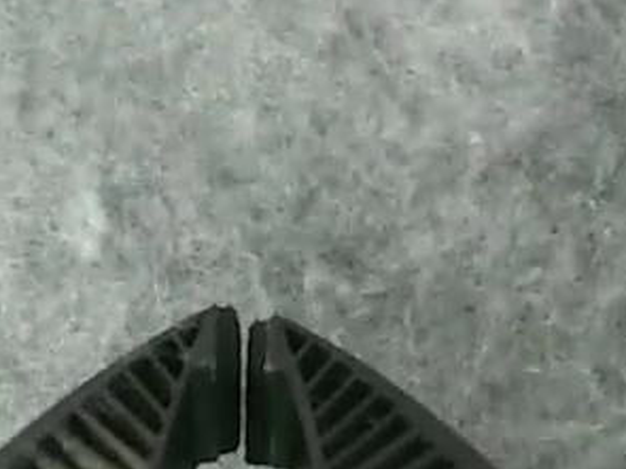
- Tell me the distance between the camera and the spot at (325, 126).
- 14.2cm
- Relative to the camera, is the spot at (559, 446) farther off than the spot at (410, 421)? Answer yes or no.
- yes
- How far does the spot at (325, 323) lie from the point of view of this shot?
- 14.0cm
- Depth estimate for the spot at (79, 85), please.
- 14.4cm
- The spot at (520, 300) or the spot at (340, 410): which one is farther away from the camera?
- the spot at (520, 300)
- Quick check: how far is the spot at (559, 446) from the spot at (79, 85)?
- 8.8cm
